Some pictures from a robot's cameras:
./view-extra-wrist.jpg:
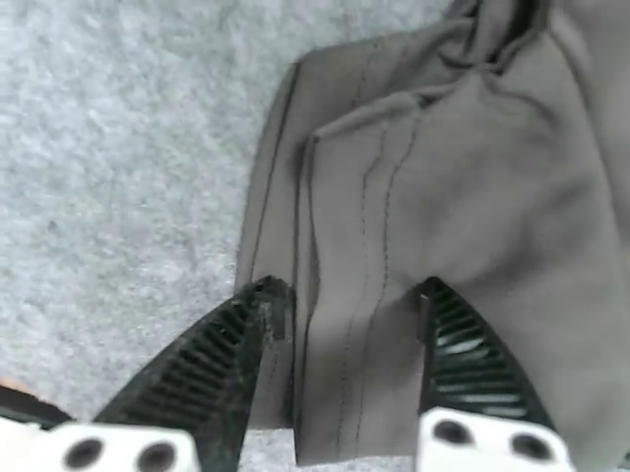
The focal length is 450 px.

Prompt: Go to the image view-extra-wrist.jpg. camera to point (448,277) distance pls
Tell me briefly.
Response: About 111 millimeters.

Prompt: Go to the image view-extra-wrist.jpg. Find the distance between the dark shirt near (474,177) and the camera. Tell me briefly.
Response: Looks like 100 millimeters.

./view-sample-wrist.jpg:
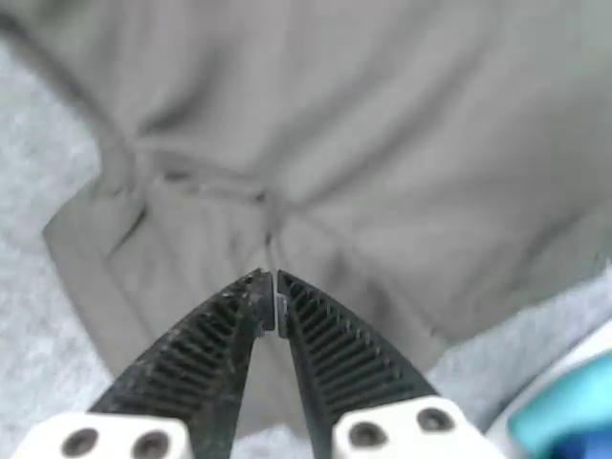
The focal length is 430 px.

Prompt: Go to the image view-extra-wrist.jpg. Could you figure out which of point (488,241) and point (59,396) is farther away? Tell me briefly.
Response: Point (59,396).

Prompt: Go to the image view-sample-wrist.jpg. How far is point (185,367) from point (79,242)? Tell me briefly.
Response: That's roughly 83 millimeters.

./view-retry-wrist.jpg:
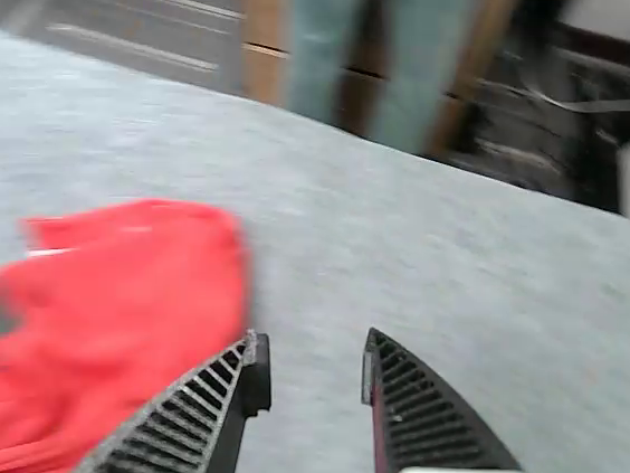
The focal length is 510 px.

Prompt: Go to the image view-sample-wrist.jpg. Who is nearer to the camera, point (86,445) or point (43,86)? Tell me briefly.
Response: I'd say point (86,445).

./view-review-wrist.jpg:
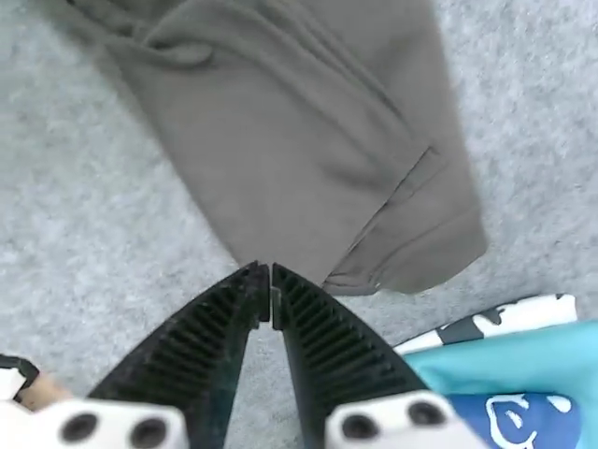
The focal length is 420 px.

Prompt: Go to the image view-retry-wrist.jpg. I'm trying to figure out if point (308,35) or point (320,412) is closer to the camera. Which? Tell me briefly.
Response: The closer one is point (320,412).

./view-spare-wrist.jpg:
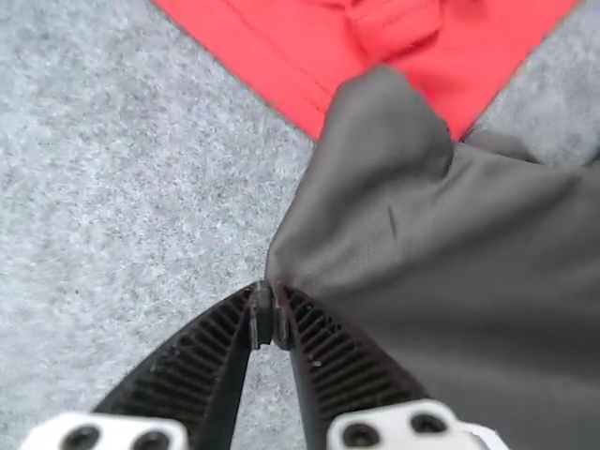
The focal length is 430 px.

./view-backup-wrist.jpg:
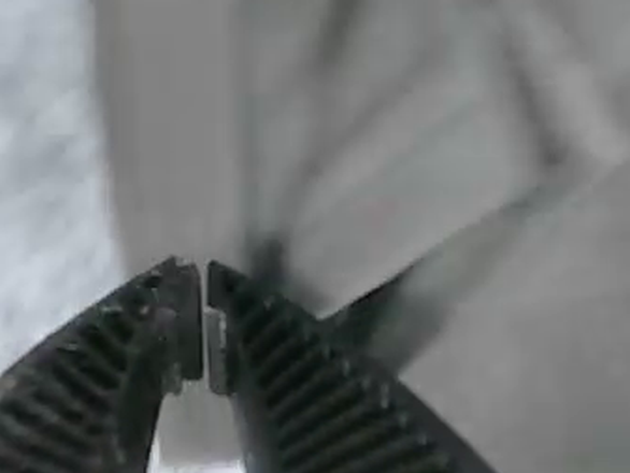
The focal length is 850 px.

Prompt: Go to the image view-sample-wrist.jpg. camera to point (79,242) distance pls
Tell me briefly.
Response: 151 millimeters, roughly.

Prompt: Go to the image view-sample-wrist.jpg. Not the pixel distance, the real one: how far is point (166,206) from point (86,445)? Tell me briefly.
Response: approx 87 millimeters

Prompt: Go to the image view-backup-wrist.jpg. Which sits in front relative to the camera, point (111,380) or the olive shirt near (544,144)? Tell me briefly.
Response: Point (111,380) is closer to the camera.

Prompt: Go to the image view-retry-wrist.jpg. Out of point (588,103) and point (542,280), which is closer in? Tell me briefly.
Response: Pretty sure it's point (542,280).

